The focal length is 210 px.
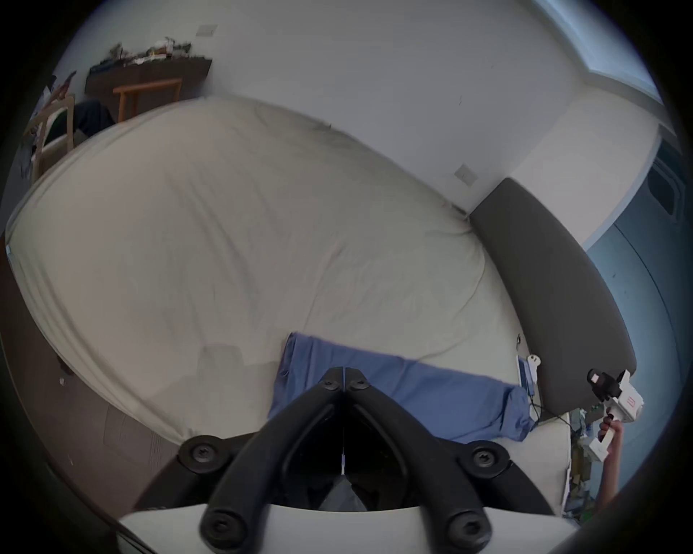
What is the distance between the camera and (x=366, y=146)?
1.140m

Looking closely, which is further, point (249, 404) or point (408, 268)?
point (408, 268)

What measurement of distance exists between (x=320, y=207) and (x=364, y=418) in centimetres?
46.9

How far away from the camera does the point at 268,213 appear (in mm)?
376

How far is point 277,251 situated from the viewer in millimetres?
332

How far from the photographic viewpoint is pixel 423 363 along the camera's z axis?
339 mm

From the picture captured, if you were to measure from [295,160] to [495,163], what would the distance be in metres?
1.416

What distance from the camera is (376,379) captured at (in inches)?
10.51

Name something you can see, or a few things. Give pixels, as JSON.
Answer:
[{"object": "headboard", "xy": [555, 285]}]

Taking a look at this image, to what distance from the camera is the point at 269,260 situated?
31.4cm

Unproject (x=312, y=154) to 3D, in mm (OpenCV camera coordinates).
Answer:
(-127, -449, 657)

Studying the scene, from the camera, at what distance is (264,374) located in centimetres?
22.2

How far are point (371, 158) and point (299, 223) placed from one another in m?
0.849

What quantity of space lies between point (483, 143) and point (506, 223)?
1.893 ft

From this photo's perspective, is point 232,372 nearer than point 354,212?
Yes

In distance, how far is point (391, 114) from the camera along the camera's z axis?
3.230ft

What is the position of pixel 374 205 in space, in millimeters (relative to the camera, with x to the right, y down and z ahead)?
(89, -230, 624)

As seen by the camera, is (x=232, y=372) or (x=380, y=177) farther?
(x=380, y=177)
